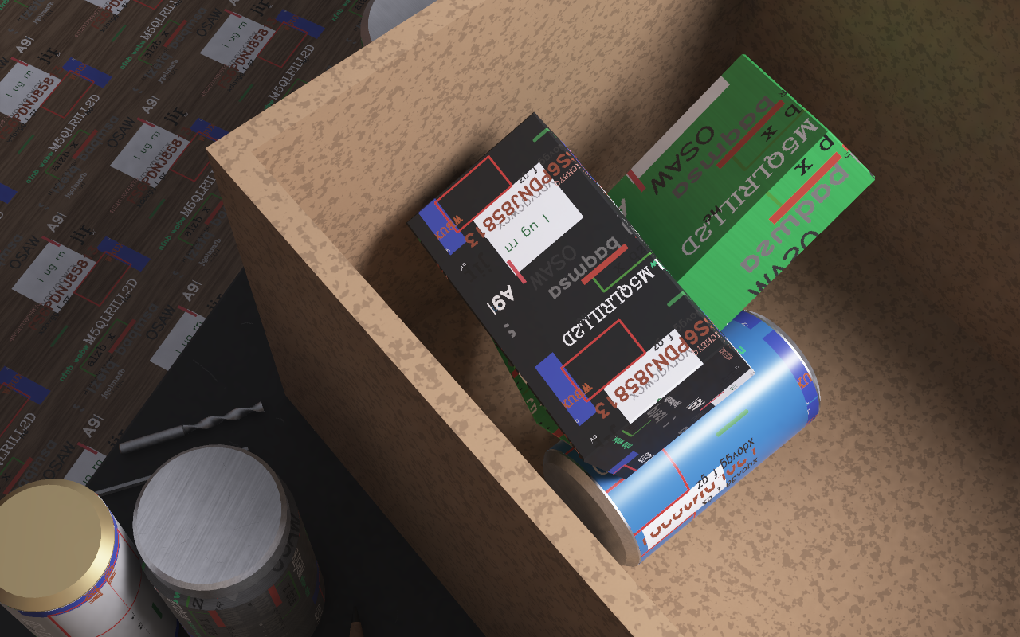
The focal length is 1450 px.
Input: Give the depth of the box at pixel x=578, y=300 relative to the camera. In cm, please.
Output: The depth of the box at pixel x=578, y=300 is 59.1cm.
Input: Let's figure out how wide the box at pixel x=578, y=300 is. In cm, please.
Output: To grasp the box at pixel x=578, y=300, the gripper must open about 7.3cm.
Input: What's the end-to-end length of the box at pixel x=578, y=300? In cm, please.
Output: The actual length of the box at pixel x=578, y=300 is close to 14.5cm.
Input: Seen from the camera, which is farther off, the jar or the drill bit at pixel x=185, y=429?
Output: Of the jar and the drill bit at pixel x=185, y=429, the one farther from the camera is the drill bit.
Input: I want to know how far the can at pixel x=696, y=452 is from the camera. In cm, please.
Output: The camera sees the can at pixel x=696, y=452 at a depth of 64.4cm.
